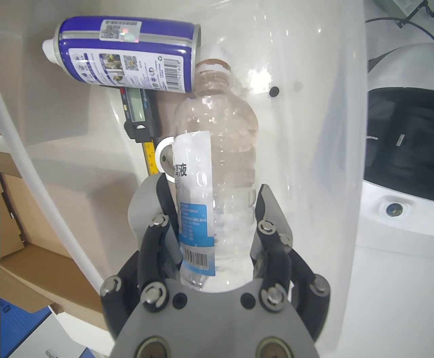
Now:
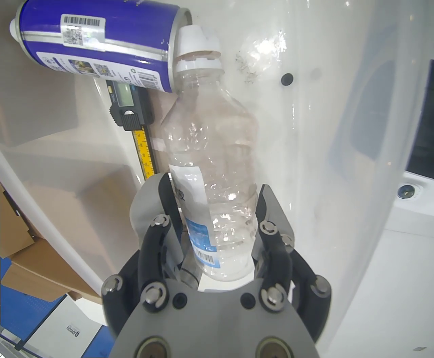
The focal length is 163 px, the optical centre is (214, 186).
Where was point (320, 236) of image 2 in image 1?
[311, 238]
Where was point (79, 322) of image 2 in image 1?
[59, 345]
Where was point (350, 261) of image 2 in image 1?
[341, 265]
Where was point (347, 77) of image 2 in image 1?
[325, 90]
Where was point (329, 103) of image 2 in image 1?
[311, 112]
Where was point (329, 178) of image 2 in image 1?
[316, 180]
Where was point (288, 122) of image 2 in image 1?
[277, 129]
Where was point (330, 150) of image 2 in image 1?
[314, 153]
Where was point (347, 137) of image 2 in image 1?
[328, 141]
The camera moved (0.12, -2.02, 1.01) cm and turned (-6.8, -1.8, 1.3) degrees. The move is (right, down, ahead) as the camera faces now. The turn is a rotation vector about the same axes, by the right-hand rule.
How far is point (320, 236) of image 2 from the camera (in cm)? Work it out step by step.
Same point in image 1: (311, 238)
Lens distortion: small
With the camera's turn undone = (311, 238) rotated by (6.8, 1.8, -1.3) degrees = (316, 216)
Disparity in y = 216 - 236 = -20 px
Pixels from centre = 216 - 186 = 30 px
Depth = (focal length * move down - pixels from centre * move ahead) / disparity = (163 * (-2.02) - 30 * 1.01) / (-20) = (-329.26 - 30.3) / (-20) = -359.56 / (-20) = 18.0 cm
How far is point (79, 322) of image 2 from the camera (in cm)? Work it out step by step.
Same point in image 1: (59, 345)
Lens distortion: too large to triangulate
Depth ~ 263.8 cm
